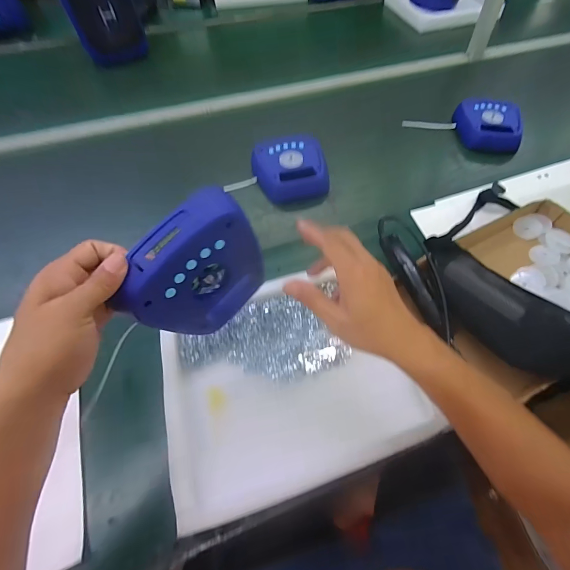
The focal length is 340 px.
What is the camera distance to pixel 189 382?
505mm

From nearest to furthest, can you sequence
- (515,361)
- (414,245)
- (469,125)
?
1. (515,361)
2. (414,245)
3. (469,125)

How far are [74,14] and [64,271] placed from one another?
1.026 metres

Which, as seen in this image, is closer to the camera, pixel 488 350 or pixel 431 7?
pixel 488 350

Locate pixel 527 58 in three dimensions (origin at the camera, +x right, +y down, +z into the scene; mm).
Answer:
(703, -656, 887)

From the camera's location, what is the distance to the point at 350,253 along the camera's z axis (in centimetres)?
34.7

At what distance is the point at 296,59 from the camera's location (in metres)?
1.368

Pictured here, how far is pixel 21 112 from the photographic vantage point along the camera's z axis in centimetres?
108.0

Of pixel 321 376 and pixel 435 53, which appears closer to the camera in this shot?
pixel 321 376

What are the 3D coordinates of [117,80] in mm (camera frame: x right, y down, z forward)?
(-542, -678, 1181)

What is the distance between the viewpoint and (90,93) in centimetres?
115.4

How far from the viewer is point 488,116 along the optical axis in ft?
2.549

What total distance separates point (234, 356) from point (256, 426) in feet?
0.348

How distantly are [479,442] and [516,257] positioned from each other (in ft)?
1.338

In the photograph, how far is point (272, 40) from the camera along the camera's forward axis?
1.315 m

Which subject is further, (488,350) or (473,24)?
(473,24)

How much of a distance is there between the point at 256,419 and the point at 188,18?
1.383 meters

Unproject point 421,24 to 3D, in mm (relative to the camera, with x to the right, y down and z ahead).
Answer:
(468, -888, 1085)

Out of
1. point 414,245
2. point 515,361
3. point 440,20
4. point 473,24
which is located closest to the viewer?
point 515,361

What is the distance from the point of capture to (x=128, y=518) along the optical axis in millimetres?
452

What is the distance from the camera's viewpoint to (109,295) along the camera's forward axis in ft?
1.089

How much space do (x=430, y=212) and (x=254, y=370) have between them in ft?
1.518

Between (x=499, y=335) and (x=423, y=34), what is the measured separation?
110.1 cm
